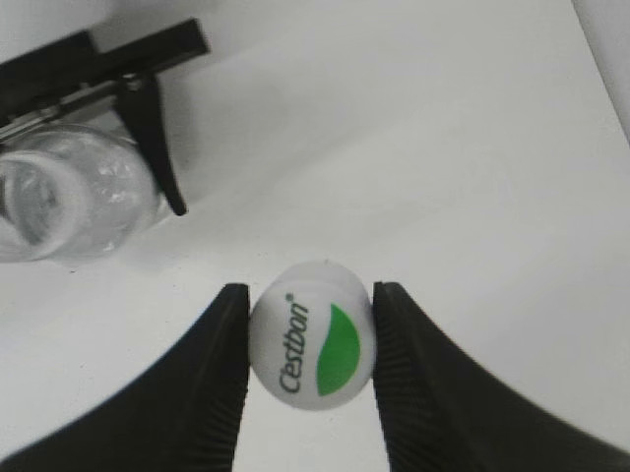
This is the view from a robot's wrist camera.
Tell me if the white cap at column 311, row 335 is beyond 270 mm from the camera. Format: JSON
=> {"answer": false}
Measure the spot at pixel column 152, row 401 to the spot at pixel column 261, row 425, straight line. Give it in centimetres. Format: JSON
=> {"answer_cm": 28.5}
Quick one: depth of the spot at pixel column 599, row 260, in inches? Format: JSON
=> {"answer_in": 14.4}
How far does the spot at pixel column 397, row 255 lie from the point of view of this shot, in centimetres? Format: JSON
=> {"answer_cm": 33.9}
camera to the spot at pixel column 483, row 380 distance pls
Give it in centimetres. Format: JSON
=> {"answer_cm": 7.7}
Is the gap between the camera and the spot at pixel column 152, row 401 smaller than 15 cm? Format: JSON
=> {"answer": true}
